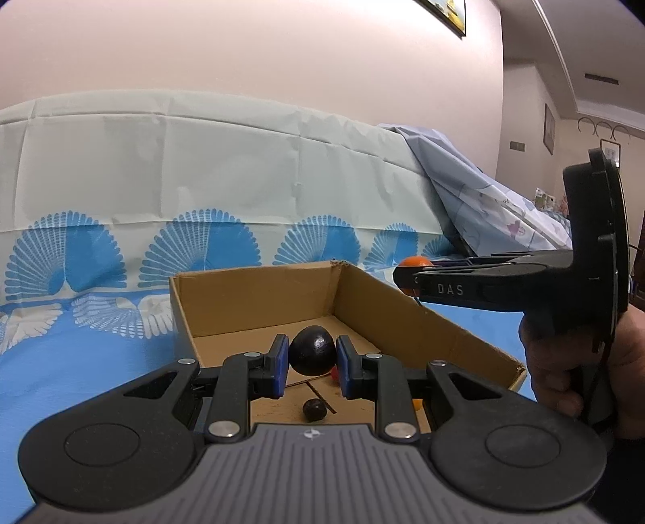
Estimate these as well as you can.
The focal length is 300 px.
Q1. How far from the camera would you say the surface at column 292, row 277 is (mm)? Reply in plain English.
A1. The estimated depth of the surface at column 292, row 277 from the camera is 459 millimetres.

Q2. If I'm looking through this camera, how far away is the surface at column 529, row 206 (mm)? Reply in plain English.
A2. Measured from the camera, the surface at column 529, row 206 is 929 millimetres away.

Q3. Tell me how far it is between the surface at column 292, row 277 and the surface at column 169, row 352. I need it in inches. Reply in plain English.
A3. The actual distance between the surface at column 292, row 277 and the surface at column 169, row 352 is close to 8.8 inches.

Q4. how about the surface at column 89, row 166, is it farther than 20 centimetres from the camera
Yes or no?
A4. Yes

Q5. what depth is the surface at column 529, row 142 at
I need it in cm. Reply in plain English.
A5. The distance from the camera to the surface at column 529, row 142 is 225.5 centimetres.

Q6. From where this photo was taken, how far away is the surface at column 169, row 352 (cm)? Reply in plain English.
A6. The surface at column 169, row 352 has a depth from the camera of 40.7 centimetres.

